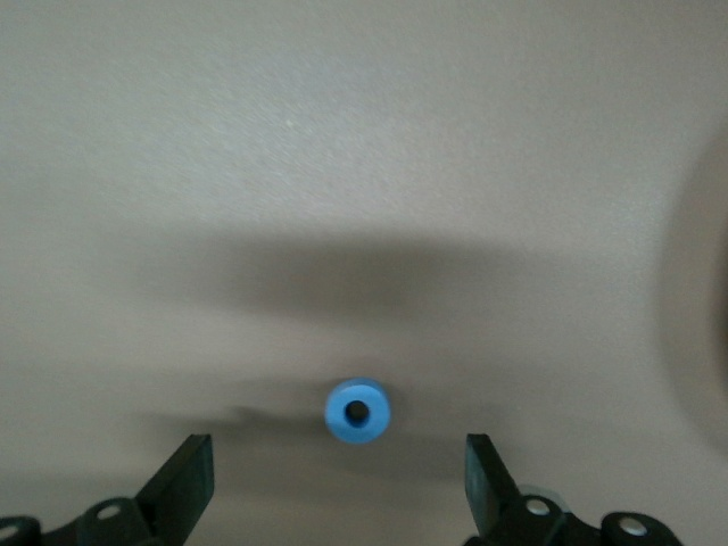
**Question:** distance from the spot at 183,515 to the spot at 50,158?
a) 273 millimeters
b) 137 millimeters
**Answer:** b)

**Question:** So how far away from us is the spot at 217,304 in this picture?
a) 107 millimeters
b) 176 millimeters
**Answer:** b)

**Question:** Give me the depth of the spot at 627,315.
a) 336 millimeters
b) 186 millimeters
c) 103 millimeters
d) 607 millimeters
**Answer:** b)

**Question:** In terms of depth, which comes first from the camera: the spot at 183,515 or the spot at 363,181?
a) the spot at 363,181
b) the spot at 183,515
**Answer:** b)

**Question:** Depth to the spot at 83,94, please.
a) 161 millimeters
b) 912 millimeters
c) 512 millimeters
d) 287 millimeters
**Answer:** a)

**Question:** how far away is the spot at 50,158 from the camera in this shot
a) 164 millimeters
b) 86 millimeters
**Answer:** a)

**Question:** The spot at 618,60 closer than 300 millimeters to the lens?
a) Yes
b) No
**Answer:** a)

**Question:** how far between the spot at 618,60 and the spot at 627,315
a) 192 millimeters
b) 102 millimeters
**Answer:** b)

